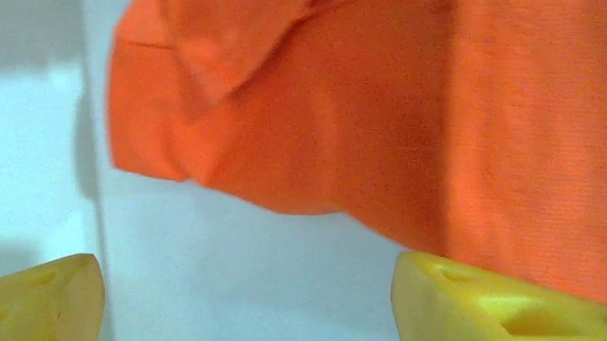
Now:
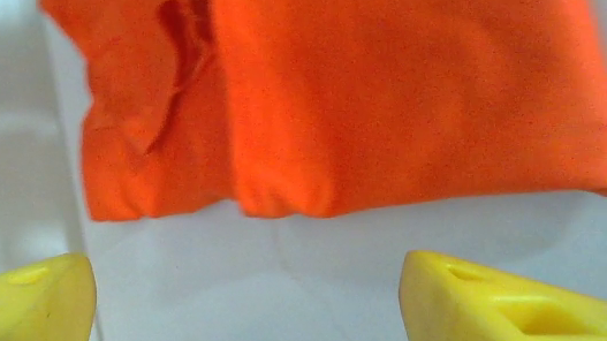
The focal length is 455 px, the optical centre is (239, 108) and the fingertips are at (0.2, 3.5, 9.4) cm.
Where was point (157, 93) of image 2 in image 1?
[263, 10]
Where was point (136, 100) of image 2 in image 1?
[214, 12]
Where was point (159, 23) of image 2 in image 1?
out of view
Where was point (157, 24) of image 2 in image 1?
out of view
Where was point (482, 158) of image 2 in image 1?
out of view
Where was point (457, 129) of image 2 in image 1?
out of view
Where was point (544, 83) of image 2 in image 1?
out of view
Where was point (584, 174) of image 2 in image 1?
out of view
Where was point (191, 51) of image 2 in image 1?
out of view
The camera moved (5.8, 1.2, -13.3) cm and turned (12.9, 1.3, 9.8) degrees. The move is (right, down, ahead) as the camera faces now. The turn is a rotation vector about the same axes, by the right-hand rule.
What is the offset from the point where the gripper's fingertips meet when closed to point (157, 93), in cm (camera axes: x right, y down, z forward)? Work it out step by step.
Same point in image 1: (263, 10)
Lens distortion: small
Without the rotation = (263, 10) rotated by (-12.9, -1.3, -9.8) degrees = (244, 112)
Shift in x = 244 - 157 = 87 px
Pixels from centre = 244 - 239 = 5 px
Depth = (focal length · move right - pixels from centre · move ahead) / shift = (455 · 5.8 - 5 · (-13.3)) / 87 = (2639 - (-66.5)) / 87 = 2705.5 / 87 = 31.1 cm
Right of the camera = (x - centre x) · depth / focal length = (157 - 239) · 31.1 / 455 = -5.6 cm
Down from the camera = (y - centre y) · depth / focal length = (93 - 108) · 31.1 / 455 = -1.0 cm
From the fingertips = (right, down, depth) - fingertips = (-5.6, -1.0, 31.1) - (0.2, 3.5, 9.4) = (-5.8, -4.5, 21.7) cm
If I closed now, would that point be between the fingertips? no
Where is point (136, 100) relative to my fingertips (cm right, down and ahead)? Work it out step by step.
Same point in image 1: (214, 12)
Lens distortion: small
Without the rotation = (214, 12) rotated by (-12.9, -1.3, -9.8) degrees = (197, 122)
Shift in x = 197 - 136 = 61 px
Pixels from centre = 197 - 239 = -42 px
Depth = (focal length · move right - pixels from centre · move ahead) / shift = (455 · 5.8 - (-42) · (-13.3)) / 61 = (2639 - 558.6) / 61 = 2080.4 / 61 = 34.1 cm
Right of the camera = (x - centre x) · depth / focal length = (136 - 239) · 34.1 / 455 = -7.7 cm
Down from the camera = (y - centre y) · depth / focal length = (100 - 108) · 34.1 / 455 = -0.6 cm
From the fingertips = (right, down, depth) - fingertips = (-7.7, -0.6, 34.1) - (0.2, 3.5, 9.4) = (-7.9, -4.1, 24.7) cm
If I closed now, would that point be between the fingertips? no
